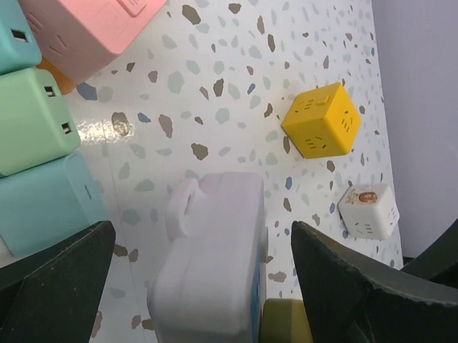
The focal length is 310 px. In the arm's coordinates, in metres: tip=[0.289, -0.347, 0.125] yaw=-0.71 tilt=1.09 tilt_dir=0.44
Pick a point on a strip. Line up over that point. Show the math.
Strip: at (286, 332)
Spot straight below the gripper: (201, 229)
Offset right in the image ≈ 0.020 m
Offset up in the image ≈ -0.041 m
Image right, in the arm's axes = (cos(yaw), sin(yaw)) = (cos(-0.71), sin(-0.71)) = (0.758, -0.652)
Image up, in the arm's axes = (-sin(yaw), cos(yaw)) = (0.652, 0.758)
Move = offset right * image right + offset up * image up = 0.020 * (0.758, -0.652) + (-0.041) * (0.652, 0.758) = (-0.012, -0.044) m
New position = tip + move = (0.289, -0.347) + (-0.012, -0.044) = (0.277, -0.391) m
Distance to move = sqrt((-0.012)^2 + (-0.044)^2) = 0.046 m
Lined up before moving (within 0.02 m)? 0.046 >= 0.02, so no
